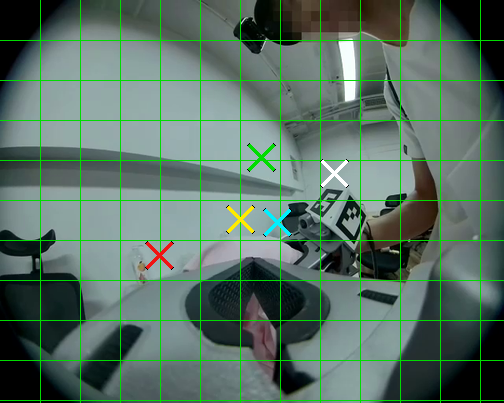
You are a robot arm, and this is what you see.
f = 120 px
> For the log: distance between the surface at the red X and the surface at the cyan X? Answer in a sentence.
The distance of the surface at the red X from the surface at the cyan X is about 1.62 m.
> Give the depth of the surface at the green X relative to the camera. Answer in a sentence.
In this image, the depth of the surface at the green X is roughly 1.42 m.
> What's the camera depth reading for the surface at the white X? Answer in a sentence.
From the look of it, the surface at the white X is 2.49 m from the camera.
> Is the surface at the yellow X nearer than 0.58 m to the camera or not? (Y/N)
N.
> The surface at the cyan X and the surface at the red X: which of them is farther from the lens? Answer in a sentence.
Of the surface at the cyan X and the surface at the red X, the camera is farther from the surface at the cyan X.
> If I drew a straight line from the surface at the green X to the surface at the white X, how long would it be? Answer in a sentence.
Measured point to point, the surface at the green X and the surface at the white X are 2.16 m apart.
